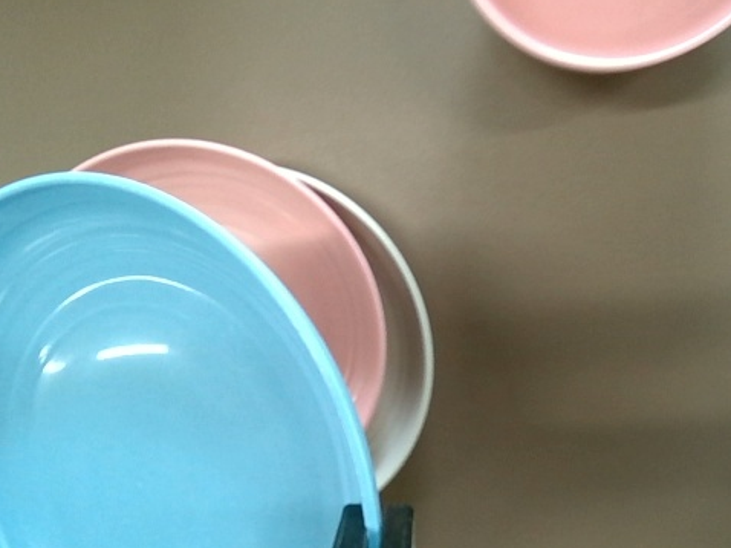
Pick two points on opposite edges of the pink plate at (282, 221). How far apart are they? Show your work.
Physical span ~ 15.5 cm
Edges: (151, 141), (386, 351)
Span in pixels = sqrt((386 - 151)**2 + (351 - 141)**2) = 315 px
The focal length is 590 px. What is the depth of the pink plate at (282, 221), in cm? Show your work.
Distance from the camera = focal length * physical span / span in pixels = 590 * 15.5 / 315 = 29.0 cm
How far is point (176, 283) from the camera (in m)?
0.16
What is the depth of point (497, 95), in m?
0.29
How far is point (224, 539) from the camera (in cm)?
16.2
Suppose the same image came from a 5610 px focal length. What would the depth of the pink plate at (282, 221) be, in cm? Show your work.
Distance from the camera = focal length * physical span / span in pixels = 5610 * 15.5 / 315 = 276.0 cm
